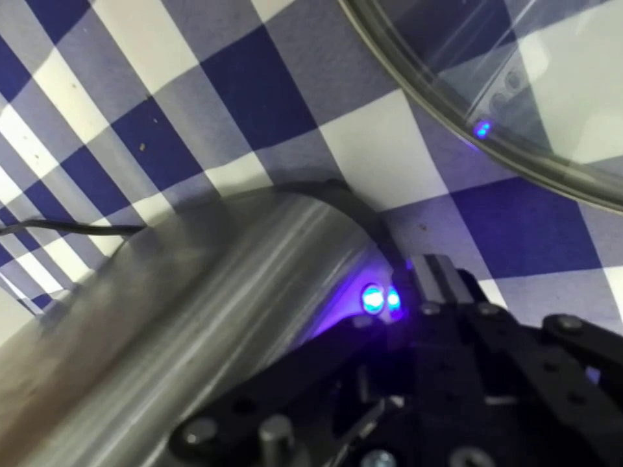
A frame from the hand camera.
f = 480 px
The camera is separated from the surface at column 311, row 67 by 185 mm.
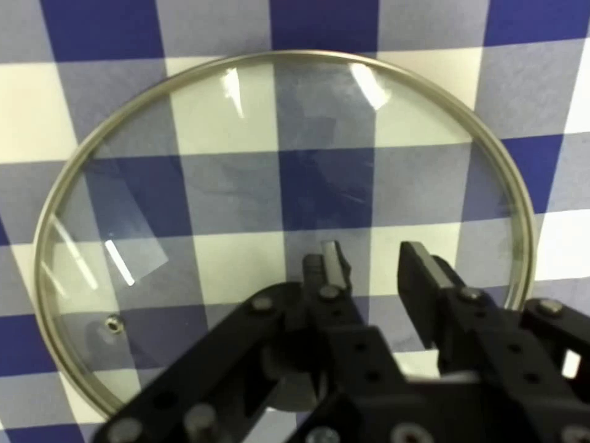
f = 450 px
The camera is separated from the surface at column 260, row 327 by 110 mm.
